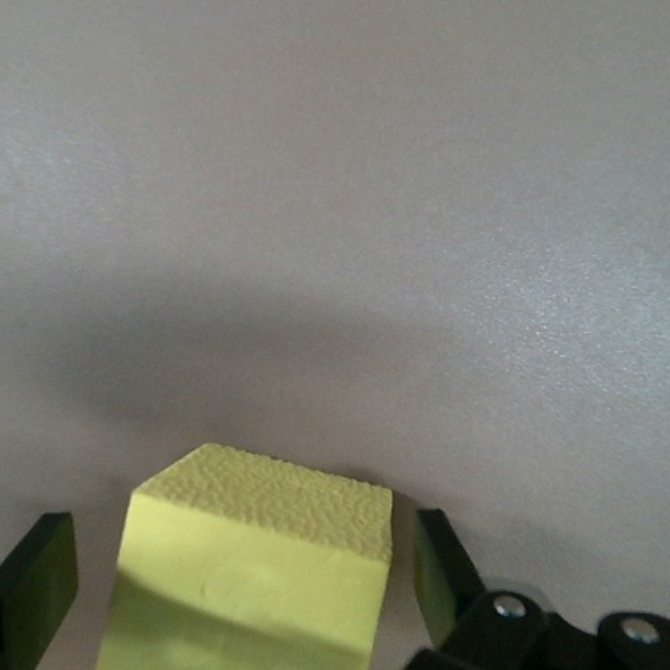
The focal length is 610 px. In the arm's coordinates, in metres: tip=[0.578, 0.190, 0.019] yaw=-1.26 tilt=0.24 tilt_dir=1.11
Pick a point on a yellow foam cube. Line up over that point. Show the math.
Yellow foam cube: at (255, 557)
Where the gripper would land: (245, 522)
Error right in the picture: about 0.011 m
Error up in the picture: about 0.004 m
Picture right, in the arm's axes = (cos(yaw), sin(yaw)) = (cos(-1.26), sin(-1.26)) = (0.306, -0.952)
Picture up, in the arm's axes = (-sin(yaw), cos(yaw)) = (0.952, 0.306)
Move = error right * picture right + error up * picture up = 0.011 * (0.306, -0.952) + 0.004 * (0.952, 0.306) = (0.007, -0.009) m
Target = tip + move = (0.578, 0.190) + (0.007, -0.009) = (0.585, 0.181) m
Length of the move = sqrt(0.007^2 + (-0.009)^2) = 0.011 m
Lined up to begin with (within 0.02 m)? 0.011 < 0.02, so yes
